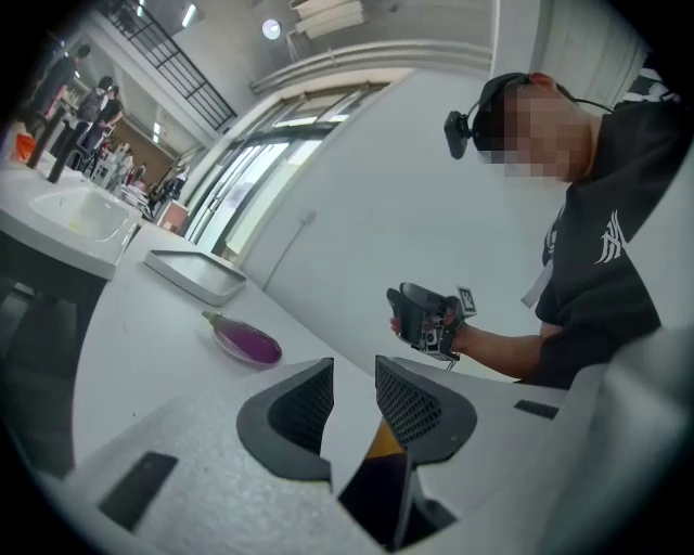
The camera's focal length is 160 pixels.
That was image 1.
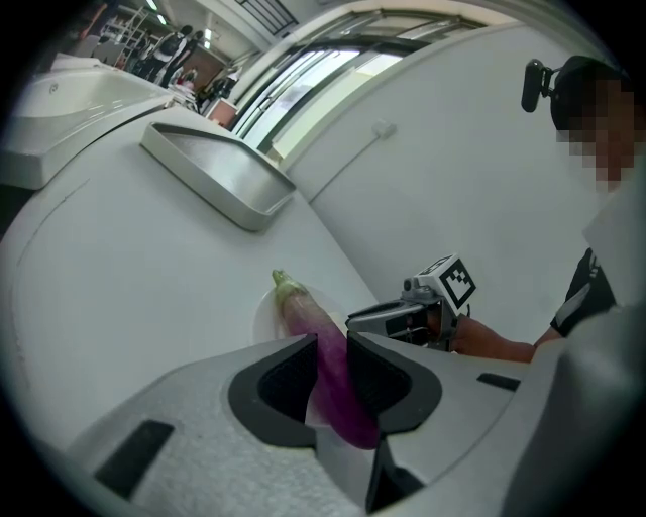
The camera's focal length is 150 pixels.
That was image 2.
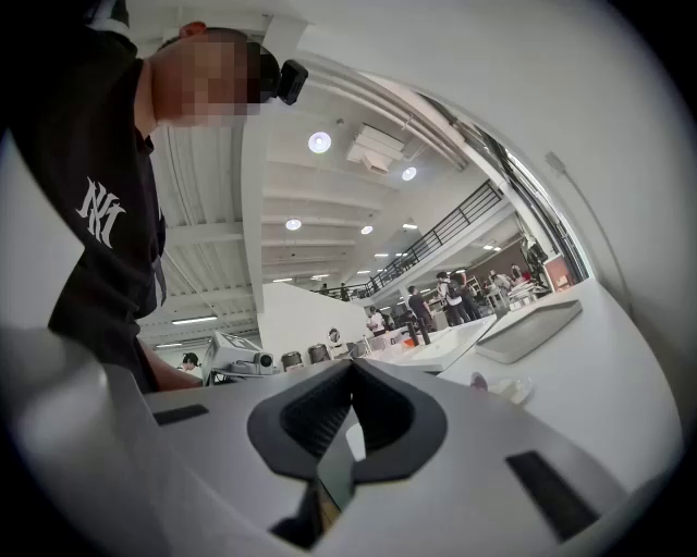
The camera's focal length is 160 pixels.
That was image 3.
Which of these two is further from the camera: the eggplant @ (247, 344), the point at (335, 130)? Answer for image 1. The point at (335, 130).
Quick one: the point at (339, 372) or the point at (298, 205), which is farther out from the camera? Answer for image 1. The point at (298, 205).
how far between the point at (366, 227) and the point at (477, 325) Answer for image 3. ~5905mm.
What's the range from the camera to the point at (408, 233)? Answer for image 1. ~779mm.
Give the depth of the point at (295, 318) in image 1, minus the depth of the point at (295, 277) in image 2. 597mm.
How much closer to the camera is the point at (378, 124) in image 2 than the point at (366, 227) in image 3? 5692mm.
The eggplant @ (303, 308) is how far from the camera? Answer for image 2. ~126mm.
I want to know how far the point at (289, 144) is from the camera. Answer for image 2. ~1251mm.
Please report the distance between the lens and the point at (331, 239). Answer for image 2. ~502mm.
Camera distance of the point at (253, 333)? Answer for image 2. ~116mm.
